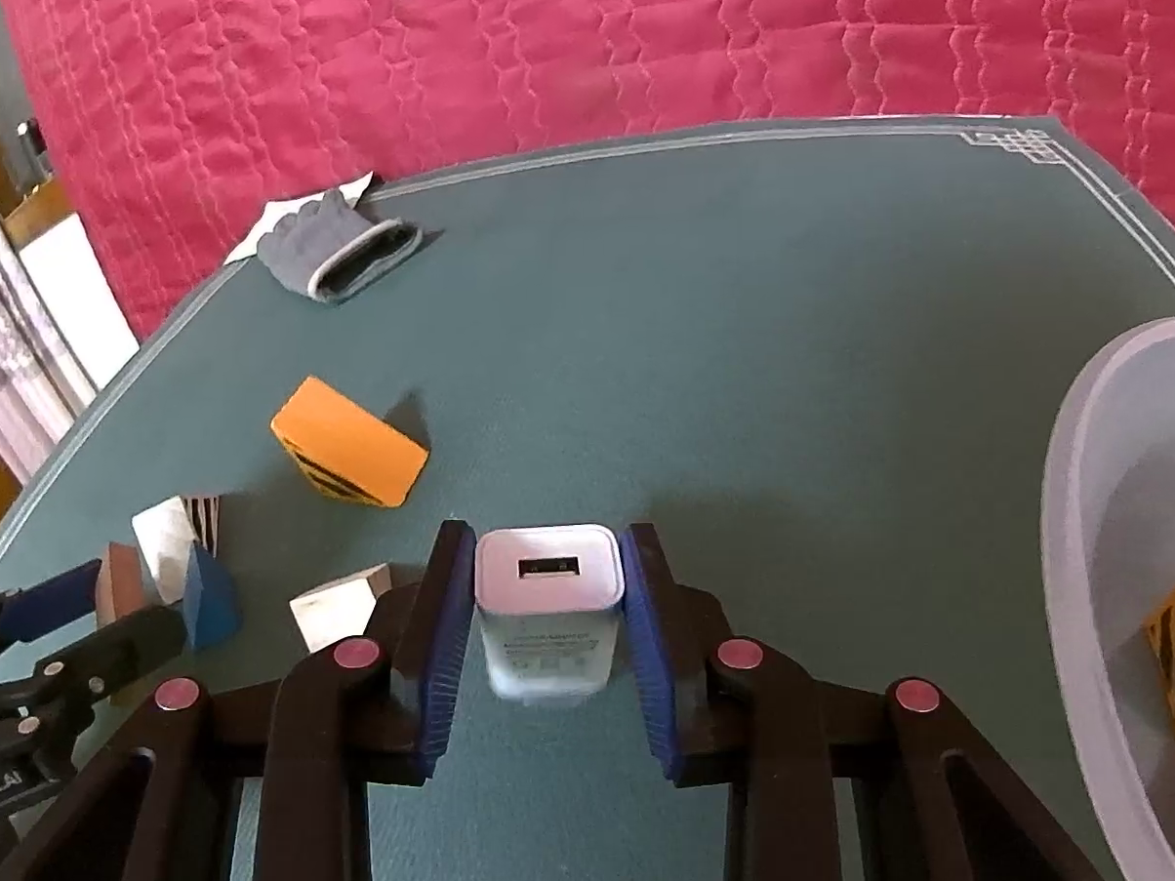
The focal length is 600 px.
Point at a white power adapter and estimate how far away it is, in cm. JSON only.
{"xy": [549, 585], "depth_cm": 11.0}
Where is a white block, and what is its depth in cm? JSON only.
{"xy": [333, 613], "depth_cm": 17.2}
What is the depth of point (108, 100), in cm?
56.2
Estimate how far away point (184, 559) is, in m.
0.207
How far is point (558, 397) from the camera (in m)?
0.245
